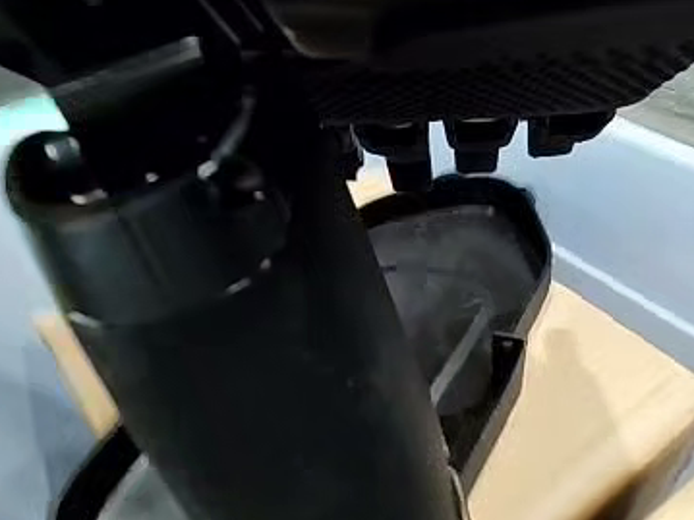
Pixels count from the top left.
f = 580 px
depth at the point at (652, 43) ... 6 centimetres
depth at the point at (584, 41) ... 6 centimetres
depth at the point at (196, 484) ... 7 centimetres
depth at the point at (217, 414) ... 6 centimetres
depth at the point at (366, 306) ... 7 centimetres
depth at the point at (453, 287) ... 24 centimetres
